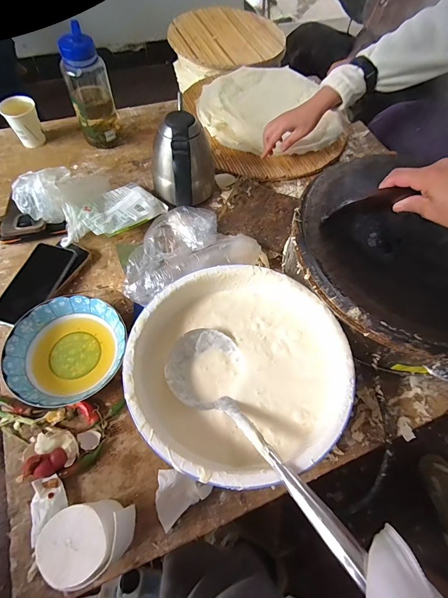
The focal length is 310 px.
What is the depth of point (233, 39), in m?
1.008
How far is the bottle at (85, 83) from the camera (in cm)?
68.5
